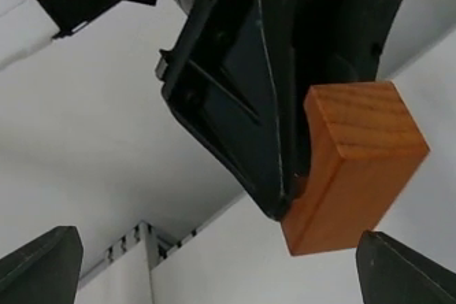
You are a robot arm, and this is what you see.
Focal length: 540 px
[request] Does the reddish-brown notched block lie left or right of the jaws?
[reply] To reach the reddish-brown notched block, the hand has to go right.
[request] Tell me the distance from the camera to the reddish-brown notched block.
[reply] The camera is separated from the reddish-brown notched block by 15.4 cm.
